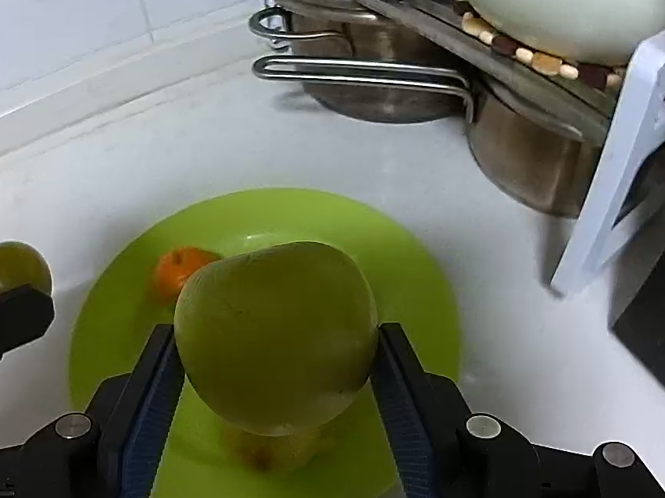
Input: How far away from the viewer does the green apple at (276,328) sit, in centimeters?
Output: Roughly 9.4 centimeters from the viewpoint.
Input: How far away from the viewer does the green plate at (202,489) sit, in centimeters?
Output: Roughly 19.7 centimeters from the viewpoint.
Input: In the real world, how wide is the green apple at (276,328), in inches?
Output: I'd put it at 1.7 inches.
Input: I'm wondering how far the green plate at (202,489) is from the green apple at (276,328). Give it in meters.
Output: 0.155 meters
